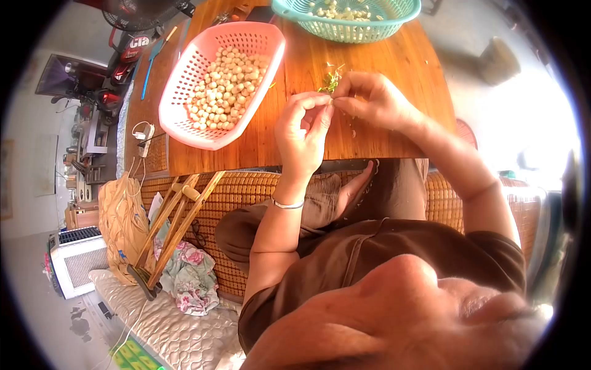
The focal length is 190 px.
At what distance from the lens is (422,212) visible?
42.3 cm

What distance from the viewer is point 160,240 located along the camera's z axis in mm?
755

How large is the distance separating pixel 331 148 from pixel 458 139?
226 millimetres

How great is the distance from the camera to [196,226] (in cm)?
72.1

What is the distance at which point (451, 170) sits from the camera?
220 mm

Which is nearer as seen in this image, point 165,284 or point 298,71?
point 298,71

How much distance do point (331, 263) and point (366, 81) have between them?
0.28 m

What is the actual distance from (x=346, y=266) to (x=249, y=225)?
0.28m

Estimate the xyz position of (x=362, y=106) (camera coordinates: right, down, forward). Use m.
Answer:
(0.098, -0.112, 0.219)

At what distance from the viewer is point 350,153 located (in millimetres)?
305

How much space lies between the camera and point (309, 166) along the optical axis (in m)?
0.27

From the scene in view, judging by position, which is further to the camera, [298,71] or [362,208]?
[362,208]

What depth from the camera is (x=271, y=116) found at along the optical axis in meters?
0.34

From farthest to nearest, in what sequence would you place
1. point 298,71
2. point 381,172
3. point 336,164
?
point 336,164, point 381,172, point 298,71

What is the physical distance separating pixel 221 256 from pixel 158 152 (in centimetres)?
63.8

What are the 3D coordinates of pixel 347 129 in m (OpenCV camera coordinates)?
(0.102, -0.107, 0.302)

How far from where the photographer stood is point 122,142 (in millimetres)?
972

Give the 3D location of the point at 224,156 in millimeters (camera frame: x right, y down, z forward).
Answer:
(-132, -72, 372)

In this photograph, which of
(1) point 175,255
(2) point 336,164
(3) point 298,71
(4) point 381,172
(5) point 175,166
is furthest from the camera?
(2) point 336,164

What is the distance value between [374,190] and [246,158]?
0.34 m

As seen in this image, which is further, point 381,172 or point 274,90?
point 381,172

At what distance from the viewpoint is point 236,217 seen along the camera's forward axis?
47.6 centimetres

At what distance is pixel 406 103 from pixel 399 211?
0.969 feet
